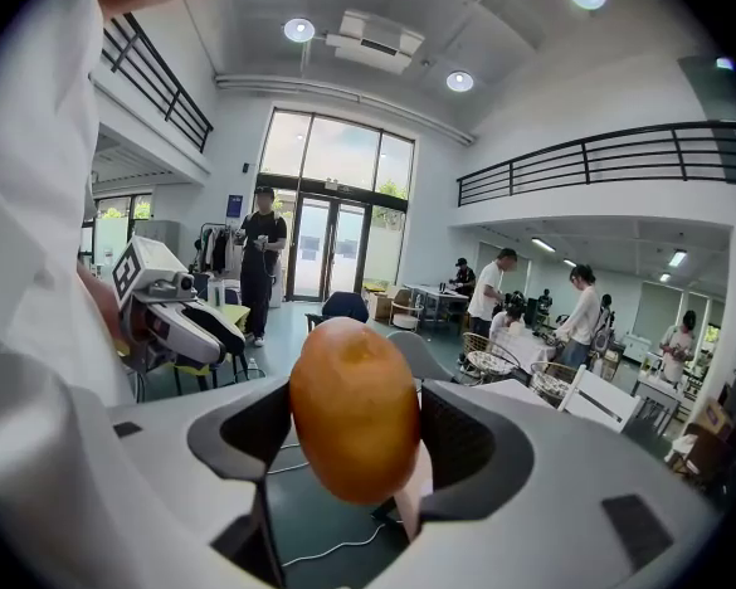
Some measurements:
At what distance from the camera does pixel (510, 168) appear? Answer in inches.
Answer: 114.4 inches.
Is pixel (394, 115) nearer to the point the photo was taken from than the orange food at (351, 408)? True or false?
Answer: False.
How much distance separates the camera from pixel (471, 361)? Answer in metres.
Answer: 1.468 metres.
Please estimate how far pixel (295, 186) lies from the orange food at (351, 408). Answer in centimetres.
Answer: 448.5 centimetres.
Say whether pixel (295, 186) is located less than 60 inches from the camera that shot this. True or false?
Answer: False.
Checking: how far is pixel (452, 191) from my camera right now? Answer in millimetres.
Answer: 4354 millimetres.
